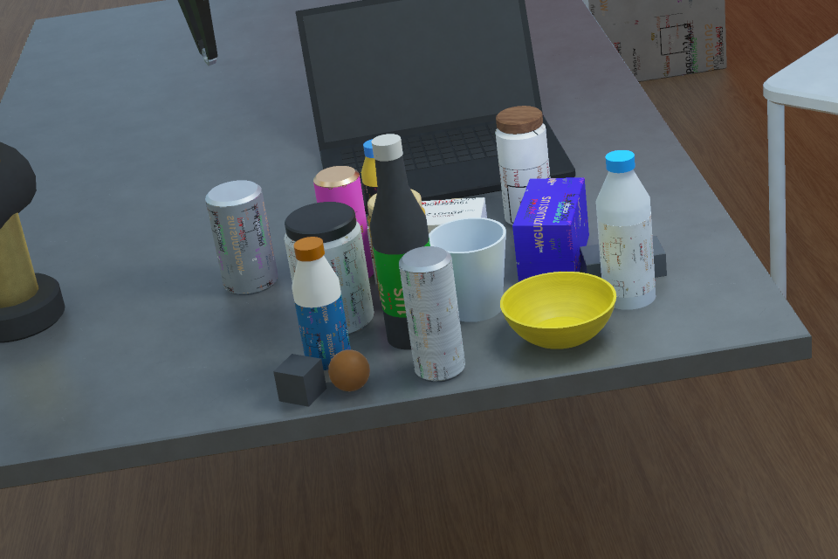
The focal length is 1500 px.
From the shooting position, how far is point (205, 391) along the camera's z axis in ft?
5.198

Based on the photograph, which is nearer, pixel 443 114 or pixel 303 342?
pixel 303 342

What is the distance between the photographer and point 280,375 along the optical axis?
153.0 cm

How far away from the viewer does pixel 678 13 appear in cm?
381.4

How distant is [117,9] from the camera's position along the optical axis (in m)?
2.895

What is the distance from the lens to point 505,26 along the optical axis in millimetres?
2110

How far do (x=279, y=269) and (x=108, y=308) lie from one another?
0.208 m

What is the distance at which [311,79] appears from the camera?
82.49 inches

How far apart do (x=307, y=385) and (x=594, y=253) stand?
0.376 m

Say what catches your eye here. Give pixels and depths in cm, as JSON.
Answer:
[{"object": "bowl", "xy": [559, 308], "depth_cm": 162.4}, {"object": "bottle", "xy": [394, 233], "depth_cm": 154.4}]

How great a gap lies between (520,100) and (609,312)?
2.112 ft

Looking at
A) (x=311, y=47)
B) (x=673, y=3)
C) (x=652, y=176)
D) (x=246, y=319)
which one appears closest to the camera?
(x=246, y=319)

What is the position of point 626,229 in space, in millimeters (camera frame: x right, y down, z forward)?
(218, -53, 1580)

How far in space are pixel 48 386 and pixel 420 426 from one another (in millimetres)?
1047

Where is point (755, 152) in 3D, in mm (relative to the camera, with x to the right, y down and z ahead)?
(766, -289, 3418)

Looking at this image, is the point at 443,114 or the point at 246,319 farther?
the point at 443,114

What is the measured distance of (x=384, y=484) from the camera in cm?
245.3

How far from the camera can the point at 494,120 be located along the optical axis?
211.9 cm
